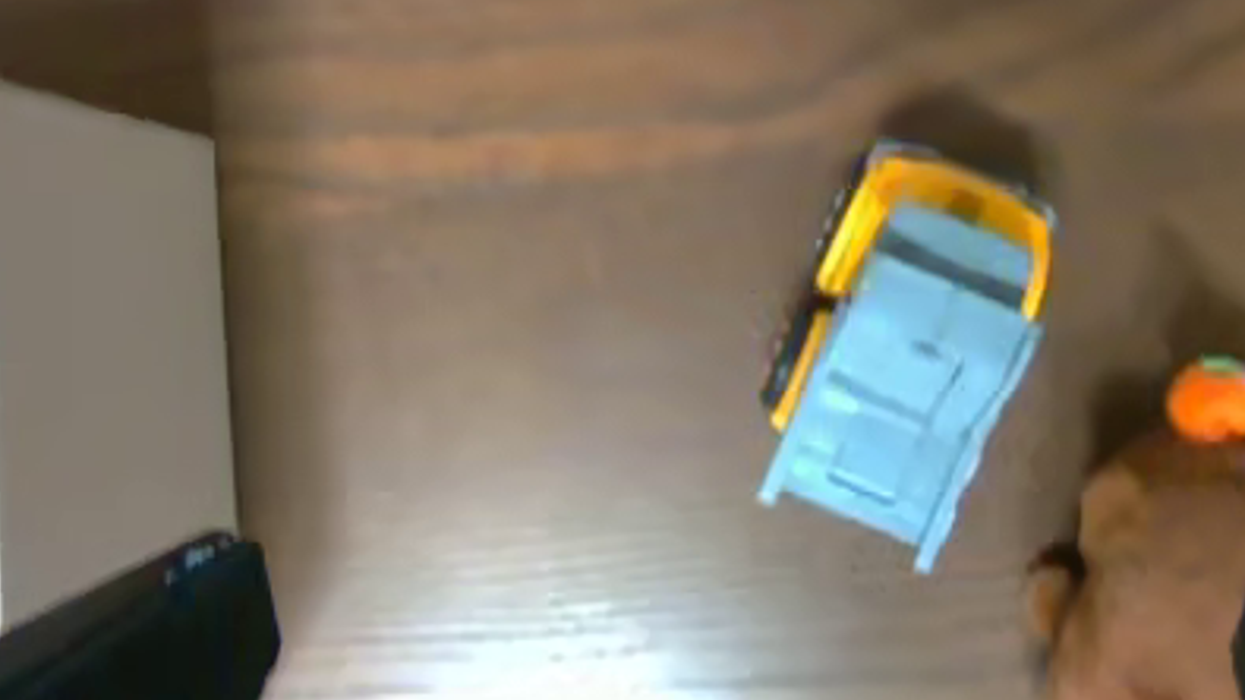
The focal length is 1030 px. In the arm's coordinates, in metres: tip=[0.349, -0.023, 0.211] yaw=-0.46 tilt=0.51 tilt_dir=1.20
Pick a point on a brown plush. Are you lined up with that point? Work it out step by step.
Brown plush: at (1186, 502)
Going straight down, the gripper lands at: (774, 443)
Gap right in the picture ≈ 0.104 m
Gap up in the picture ≈ -0.016 m
Picture right, in the arm's axes = (cos(yaw), sin(yaw)) = (cos(-0.46), sin(-0.46)) = (0.896, -0.444)
Picture up, in the arm's axes = (-sin(yaw), cos(yaw)) = (0.444, 0.896)
Move = gap right · picture right + gap up · picture up = 0.104 · (0.896, -0.444) + (-0.016) · (0.444, 0.896) = (0.086, -0.061) m
Goal = tip + move = (0.349, -0.023) + (0.086, -0.061) = (0.435, -0.084) m
Length of the move = √(0.086² + (-0.061)²) = 0.105 m
Lined up (within 0.02 m)? 0.105 ≥ 0.02, so no
